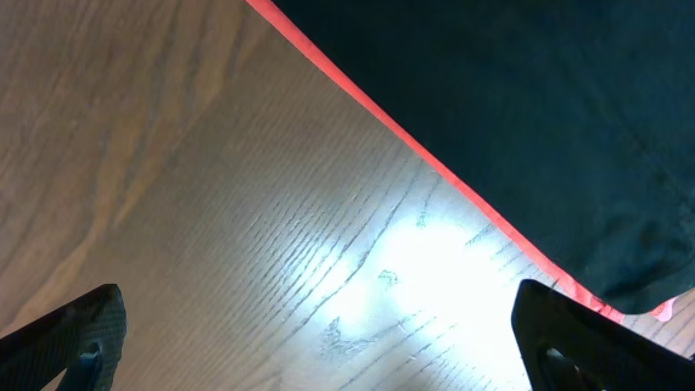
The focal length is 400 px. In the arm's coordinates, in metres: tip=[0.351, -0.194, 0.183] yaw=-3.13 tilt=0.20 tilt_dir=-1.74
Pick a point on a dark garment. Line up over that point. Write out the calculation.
Dark garment: pixel (528, 55)
Spot straight below the gripper: (307, 157)
Offset right in the picture ≈ 0.148 m
Offset up in the picture ≈ 0.070 m
Picture right, in the arm's axes = (cos(yaw), sin(yaw)) = (cos(-3.13), sin(-3.13)) = (-1.000, -0.012)
Picture up, in the arm's axes = (-sin(yaw), cos(yaw)) = (0.012, -1.000)
Move = offset right × picture right + offset up × picture up = 0.148 × (-1.000, -0.012) + 0.070 × (0.012, -1.000) = (-0.147, -0.072) m
Goal = tip + move = (0.351, -0.194) + (-0.147, -0.072) = (0.204, -0.266) m
Length of the move = √((-0.147)² + (-0.072)²) = 0.164 m
Lined up before the move (within 0.02 m)? 0.164 ≥ 0.02, so no
